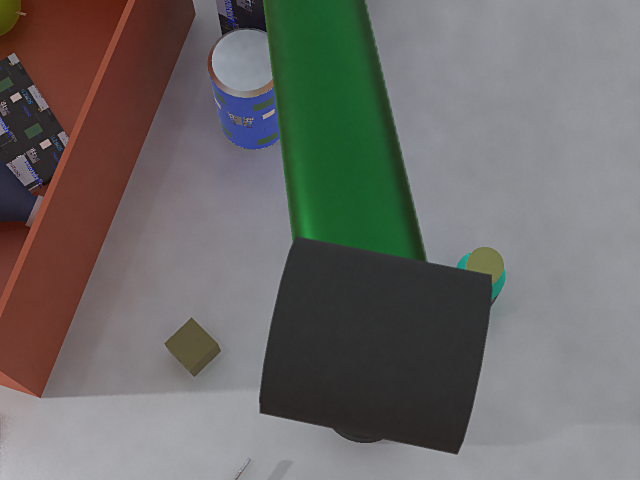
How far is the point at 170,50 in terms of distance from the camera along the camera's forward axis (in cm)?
102.8

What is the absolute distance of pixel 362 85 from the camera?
0.41 metres

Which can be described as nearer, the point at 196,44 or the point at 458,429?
the point at 458,429

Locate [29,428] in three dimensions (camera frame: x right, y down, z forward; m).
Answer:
(-0.254, 0.165, 0.951)

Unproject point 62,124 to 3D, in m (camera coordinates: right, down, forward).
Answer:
(-0.245, -0.110, 1.037)

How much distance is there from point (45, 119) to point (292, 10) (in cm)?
62.8

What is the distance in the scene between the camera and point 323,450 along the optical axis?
0.94 meters

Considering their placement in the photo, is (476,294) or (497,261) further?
(497,261)

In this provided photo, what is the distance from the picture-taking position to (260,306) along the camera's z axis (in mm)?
984

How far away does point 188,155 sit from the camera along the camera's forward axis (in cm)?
103.0

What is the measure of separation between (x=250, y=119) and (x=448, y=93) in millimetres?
207

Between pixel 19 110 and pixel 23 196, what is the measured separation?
0.11 m

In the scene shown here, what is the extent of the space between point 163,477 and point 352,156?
620 mm

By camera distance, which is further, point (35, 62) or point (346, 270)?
point (35, 62)

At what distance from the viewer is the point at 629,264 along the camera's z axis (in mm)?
994

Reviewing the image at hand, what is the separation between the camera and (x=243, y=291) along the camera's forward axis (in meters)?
0.99

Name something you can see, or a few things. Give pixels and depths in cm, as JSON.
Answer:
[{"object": "can", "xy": [244, 88], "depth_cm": 91.6}]

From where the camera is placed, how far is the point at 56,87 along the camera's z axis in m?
1.05
